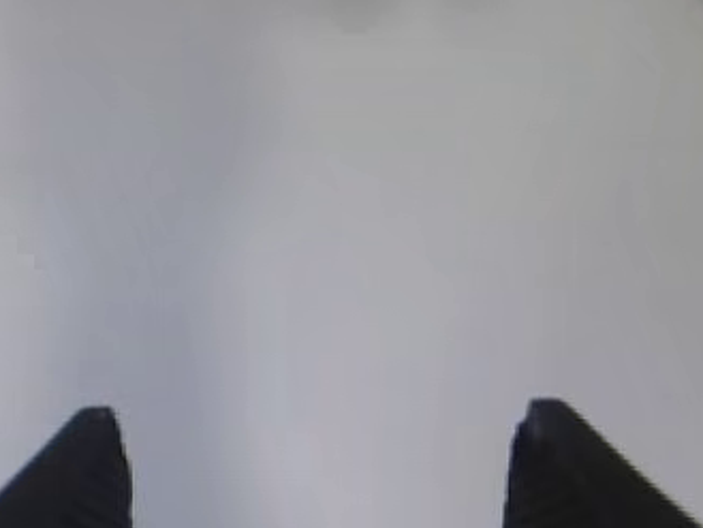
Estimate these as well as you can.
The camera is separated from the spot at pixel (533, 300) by 312 mm.
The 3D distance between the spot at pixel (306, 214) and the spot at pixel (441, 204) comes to 40 mm.
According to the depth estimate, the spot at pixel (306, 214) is 304 mm from the camera.
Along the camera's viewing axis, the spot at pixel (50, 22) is 293 mm out.
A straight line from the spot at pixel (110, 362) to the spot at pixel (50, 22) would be 99 mm long.
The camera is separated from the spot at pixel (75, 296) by 300 mm.
